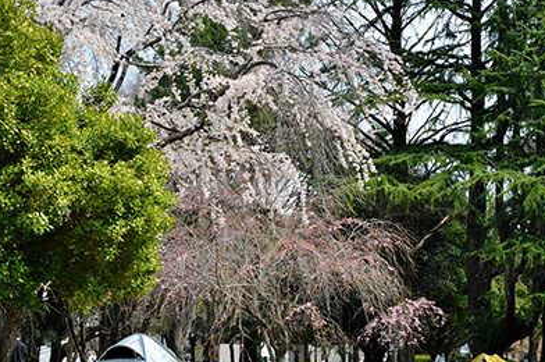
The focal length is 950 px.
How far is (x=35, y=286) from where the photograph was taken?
11.2m

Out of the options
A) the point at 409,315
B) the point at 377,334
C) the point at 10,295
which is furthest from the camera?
the point at 377,334

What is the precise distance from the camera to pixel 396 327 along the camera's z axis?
29286 millimetres

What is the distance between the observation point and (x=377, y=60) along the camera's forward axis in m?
21.4

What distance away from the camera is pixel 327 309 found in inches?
1064

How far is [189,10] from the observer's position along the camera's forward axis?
1751cm

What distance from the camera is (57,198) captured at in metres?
10.4

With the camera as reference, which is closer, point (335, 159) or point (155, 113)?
point (155, 113)

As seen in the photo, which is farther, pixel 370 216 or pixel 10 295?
pixel 370 216

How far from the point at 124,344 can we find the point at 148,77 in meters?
5.05

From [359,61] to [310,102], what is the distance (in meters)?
2.44

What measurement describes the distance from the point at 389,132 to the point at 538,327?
27.8 metres

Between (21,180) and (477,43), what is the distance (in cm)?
2597

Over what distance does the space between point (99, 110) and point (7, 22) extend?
276 centimetres

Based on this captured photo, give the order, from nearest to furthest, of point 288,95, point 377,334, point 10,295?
1. point 10,295
2. point 288,95
3. point 377,334

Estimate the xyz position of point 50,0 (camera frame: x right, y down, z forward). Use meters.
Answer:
(-3.89, -3.16, 16.39)

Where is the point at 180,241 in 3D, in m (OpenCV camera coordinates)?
(-2.25, 1.48, 23.00)

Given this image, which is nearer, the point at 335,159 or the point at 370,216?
the point at 335,159

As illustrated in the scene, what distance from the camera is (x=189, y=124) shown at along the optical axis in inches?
685

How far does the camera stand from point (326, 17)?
17.8 m

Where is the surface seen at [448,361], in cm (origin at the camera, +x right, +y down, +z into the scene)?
(833, 856, 4569)

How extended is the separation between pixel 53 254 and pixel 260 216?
12.9m

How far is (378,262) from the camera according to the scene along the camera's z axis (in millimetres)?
27477
